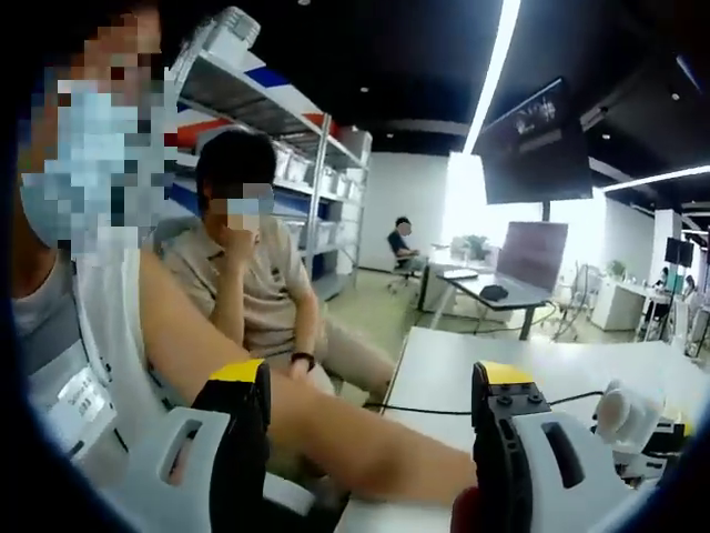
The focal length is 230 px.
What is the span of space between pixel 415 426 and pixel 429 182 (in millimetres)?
4662

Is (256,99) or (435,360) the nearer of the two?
(435,360)

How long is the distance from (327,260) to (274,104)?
8.507 feet

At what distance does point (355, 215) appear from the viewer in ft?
12.196

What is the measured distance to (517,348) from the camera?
513mm

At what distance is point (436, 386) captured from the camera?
1.194 ft

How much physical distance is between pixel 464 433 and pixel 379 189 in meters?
4.810

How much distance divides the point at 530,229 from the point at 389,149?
4399 millimetres

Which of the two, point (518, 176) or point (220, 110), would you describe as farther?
point (220, 110)

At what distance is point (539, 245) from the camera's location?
0.649 metres

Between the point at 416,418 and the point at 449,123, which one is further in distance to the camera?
the point at 449,123

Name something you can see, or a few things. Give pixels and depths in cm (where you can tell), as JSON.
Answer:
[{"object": "seated person", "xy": [261, 267]}, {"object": "big dark screen", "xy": [544, 139], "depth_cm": 50.1}]

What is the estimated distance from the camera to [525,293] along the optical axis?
63.2cm

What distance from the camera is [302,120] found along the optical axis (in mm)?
1615

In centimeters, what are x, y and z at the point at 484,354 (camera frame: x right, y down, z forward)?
(27.6, 23.2, 47.9)

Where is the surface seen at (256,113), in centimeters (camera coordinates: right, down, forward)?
(-85.2, -109.7, 140.2)

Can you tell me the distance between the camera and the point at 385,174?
470.0 centimetres

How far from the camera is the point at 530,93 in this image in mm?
1902
